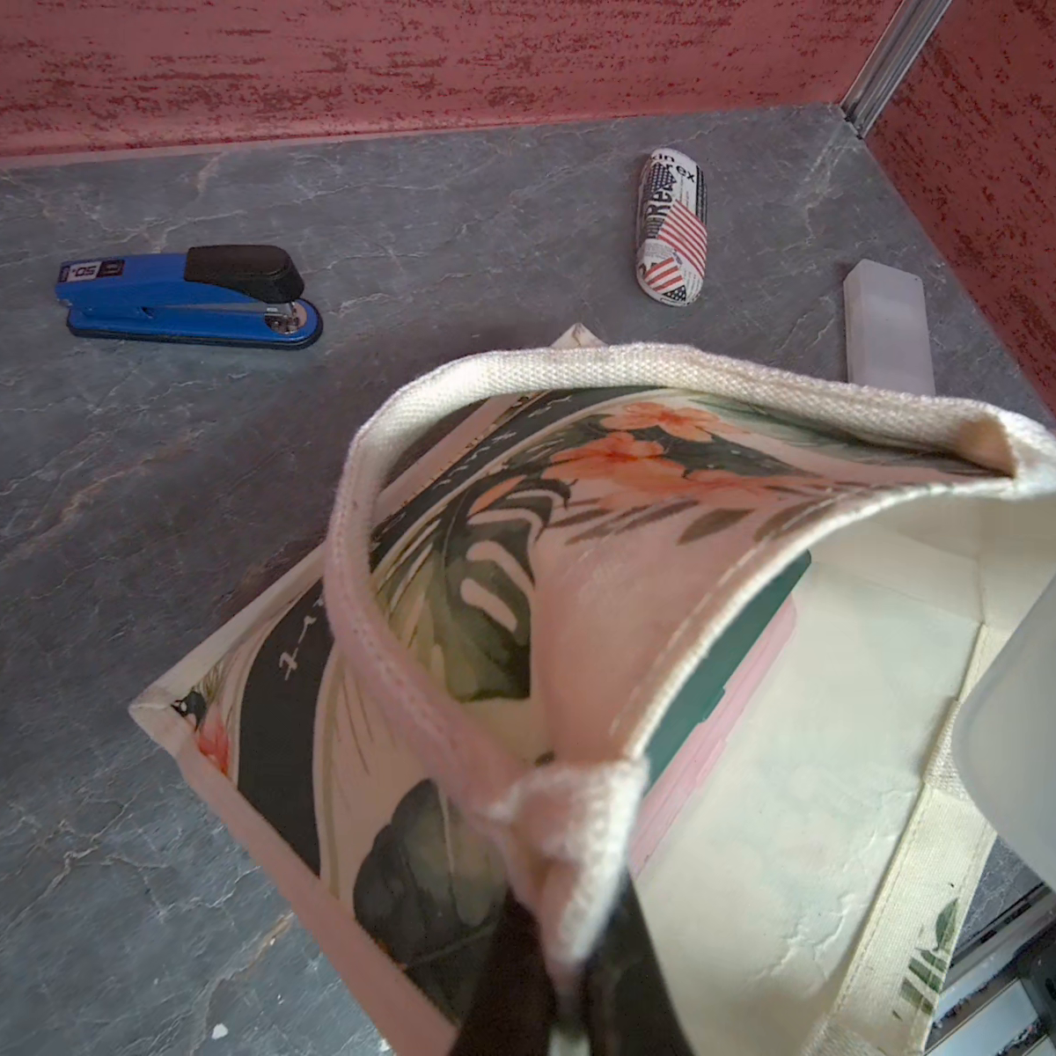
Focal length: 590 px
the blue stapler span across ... 2.3 inches
